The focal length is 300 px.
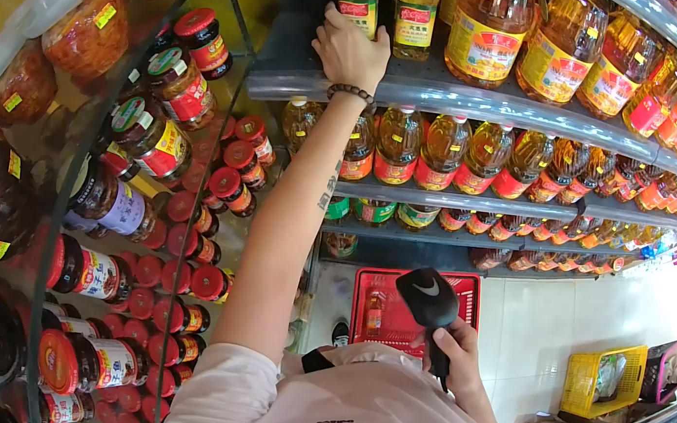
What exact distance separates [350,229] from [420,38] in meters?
0.908

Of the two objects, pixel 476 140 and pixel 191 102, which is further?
pixel 476 140

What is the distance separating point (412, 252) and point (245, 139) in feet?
4.085

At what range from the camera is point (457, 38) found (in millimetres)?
372

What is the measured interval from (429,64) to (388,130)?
0.661 feet

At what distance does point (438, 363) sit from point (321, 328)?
4.211 feet

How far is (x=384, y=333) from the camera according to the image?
48.04 inches

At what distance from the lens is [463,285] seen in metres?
1.129

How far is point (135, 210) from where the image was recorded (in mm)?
296

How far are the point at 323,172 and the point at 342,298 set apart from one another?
4.661 feet

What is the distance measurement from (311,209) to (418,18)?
0.321 meters

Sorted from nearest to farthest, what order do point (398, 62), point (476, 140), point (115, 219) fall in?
1. point (115, 219)
2. point (398, 62)
3. point (476, 140)

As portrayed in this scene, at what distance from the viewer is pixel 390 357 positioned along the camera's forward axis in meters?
0.567

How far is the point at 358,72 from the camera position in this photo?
38.7 cm

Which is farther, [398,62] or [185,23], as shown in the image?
[398,62]

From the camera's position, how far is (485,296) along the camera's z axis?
1.788m

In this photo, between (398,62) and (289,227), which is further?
(398,62)

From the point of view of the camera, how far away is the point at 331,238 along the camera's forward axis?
4.564ft

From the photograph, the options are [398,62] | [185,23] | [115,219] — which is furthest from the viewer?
[398,62]

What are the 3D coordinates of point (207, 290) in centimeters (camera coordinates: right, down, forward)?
(-23.6, 14.5, 49.2)

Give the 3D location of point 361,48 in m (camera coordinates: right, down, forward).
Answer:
(0.034, -0.228, 0.376)

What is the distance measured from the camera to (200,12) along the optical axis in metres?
0.346

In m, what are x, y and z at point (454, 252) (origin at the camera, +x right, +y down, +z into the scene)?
(0.633, 0.229, 1.545)
